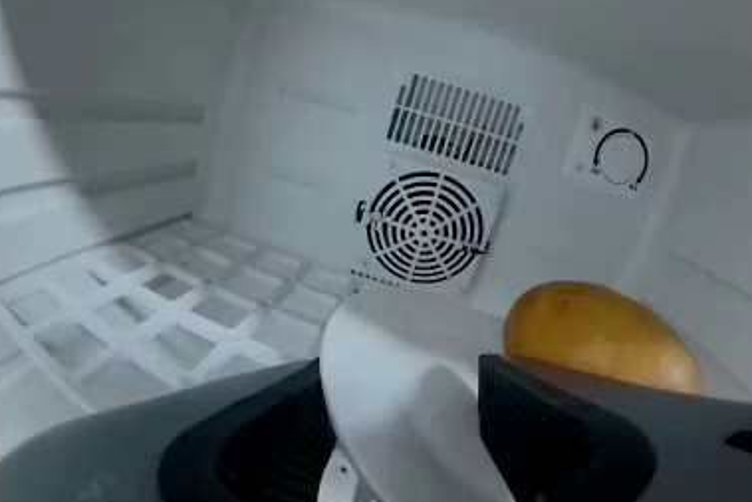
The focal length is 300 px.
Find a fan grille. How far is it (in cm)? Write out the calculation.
Location: (425, 229)
Edge pixels: (370, 247), (480, 206)
Span in pixels = sqrt((480 - 370)^2 + (247 - 206)^2) = 117 px
Physical span ≈ 7.4 cm
Depth = focal length * physical span / span in pixels = 300 * 7.4 / 117 = 19.0 cm
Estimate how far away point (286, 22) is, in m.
0.171
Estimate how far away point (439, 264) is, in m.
0.189
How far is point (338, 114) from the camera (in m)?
0.180
